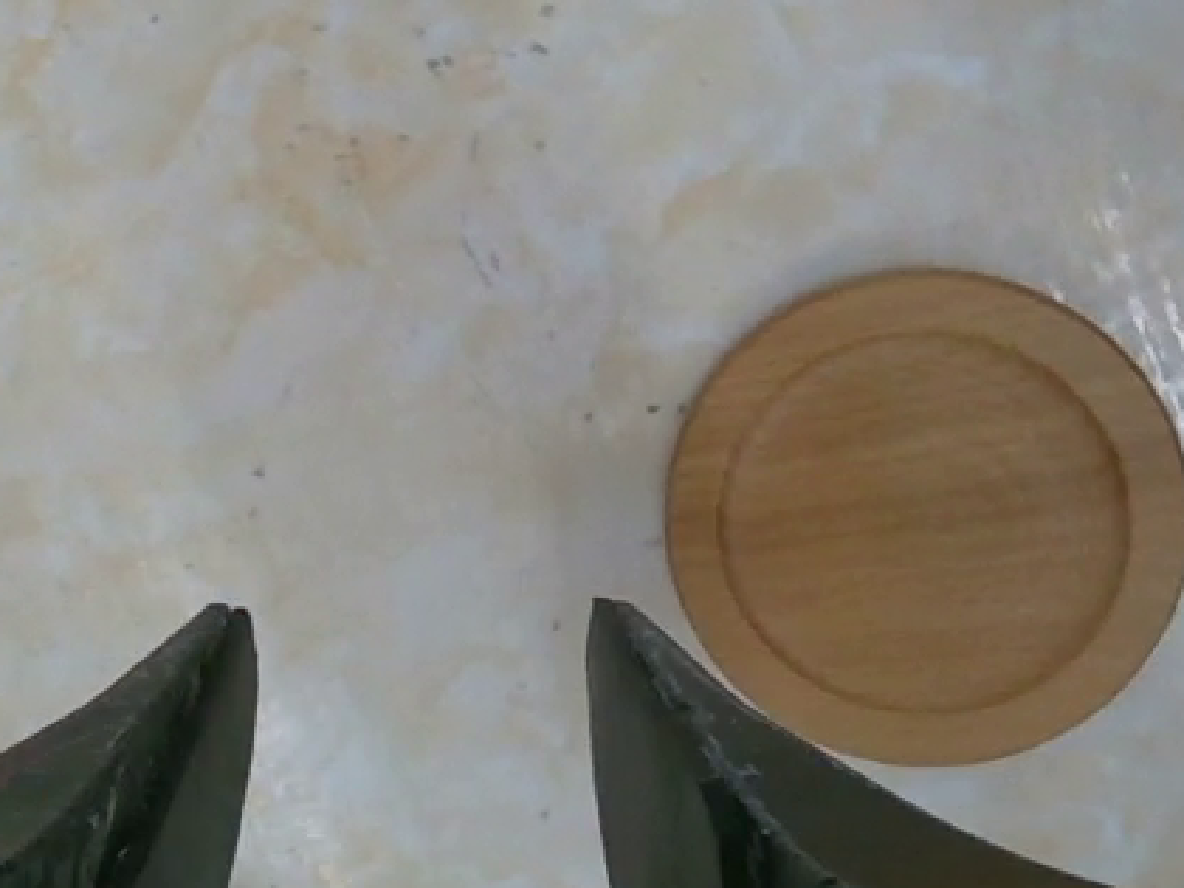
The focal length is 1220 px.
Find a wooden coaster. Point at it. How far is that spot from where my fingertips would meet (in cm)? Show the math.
Where the fingertips would meet: at (422, 628), depth ~ 14.9 cm
Wooden coaster: at (931, 491), depth ~ 21.8 cm
Forward = object depth - fingertip depth = 21.8 - 14.9 = 6.9 cm
Right of the fingertips ~ 9.0 cm
Down from the fingertips ~ -1.5 cm
Straight-line distance = sqrt(forward**2 + right**2 + down**2) = sqrt(6.9**2 + 9.0**2 + (-1.5)**2) = 11.4 cm
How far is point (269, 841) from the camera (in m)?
0.27
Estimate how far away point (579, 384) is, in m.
0.24
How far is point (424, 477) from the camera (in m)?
0.25
